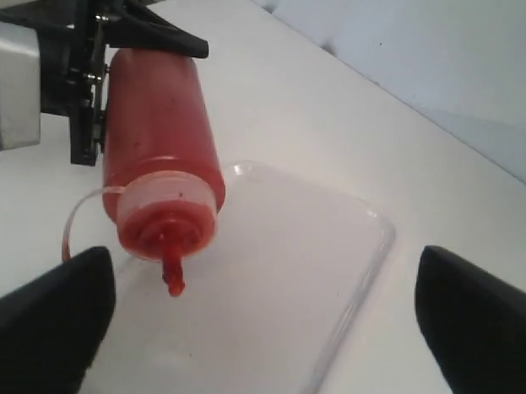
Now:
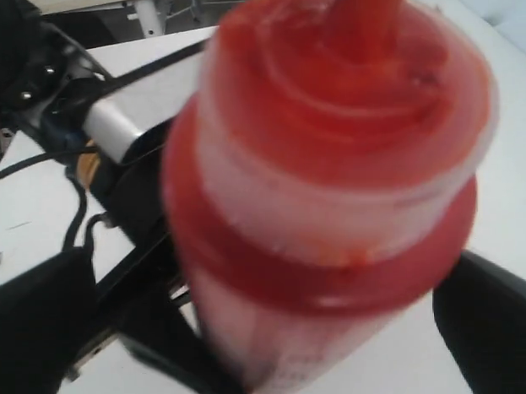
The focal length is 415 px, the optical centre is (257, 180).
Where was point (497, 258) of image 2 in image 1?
[283, 165]
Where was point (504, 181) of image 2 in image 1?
[286, 114]
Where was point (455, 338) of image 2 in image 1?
on the gripper
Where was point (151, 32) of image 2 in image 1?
out of view
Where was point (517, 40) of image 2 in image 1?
[292, 14]
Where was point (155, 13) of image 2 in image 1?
out of view
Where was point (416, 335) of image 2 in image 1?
[227, 228]
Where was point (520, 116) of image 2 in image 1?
[296, 68]
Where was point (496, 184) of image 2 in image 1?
[281, 117]
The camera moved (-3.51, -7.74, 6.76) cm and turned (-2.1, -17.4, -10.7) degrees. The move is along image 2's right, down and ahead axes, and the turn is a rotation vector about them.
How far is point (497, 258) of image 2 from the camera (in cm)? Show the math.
Same point in image 1: (283, 165)
Lens distortion: small
Without the rotation = (283, 165) rotated by (2.1, 17.4, 10.7) degrees = (420, 166)
Parallax in y = 166 - 258 = -92 px
Pixels from centre = 166 - 180 = -14 px
Depth = (focal length × move down - pixels from centre × move ahead) / parallax = (415 × (-7.74) - (-14) × 6.76) / (-92) = (-3212.1 - (-94.64)) / (-92) = -3117.46 / (-92) = 33.9 cm
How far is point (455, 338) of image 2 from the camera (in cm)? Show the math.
Same point in image 1: it moves with the camera, so can't triangulate
Depth ≈ 10.9 cm
